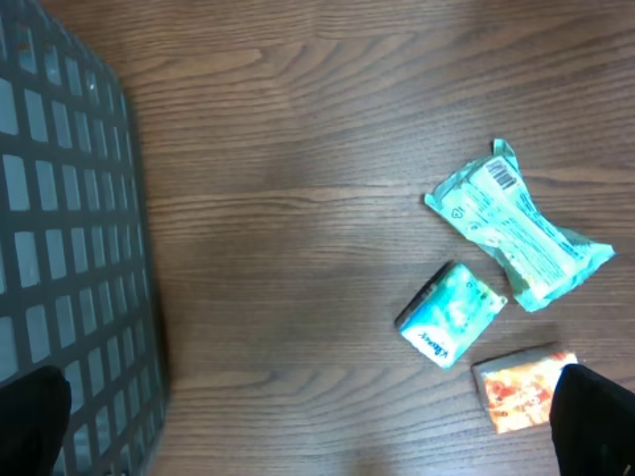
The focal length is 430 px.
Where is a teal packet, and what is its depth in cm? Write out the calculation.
Position in the image: (550, 258)
Endpoints: (465, 168), (575, 286)
Apparent size = sqrt((575 - 465)^2 + (286 - 168)^2) = 161 px
True size ≈ 12.1 cm
Depth = focal length * true size / apparent size = 430 * 12.1 / 161 = 32.3 cm
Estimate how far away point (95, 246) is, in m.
0.267
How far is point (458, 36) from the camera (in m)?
0.350
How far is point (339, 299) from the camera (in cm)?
37.8
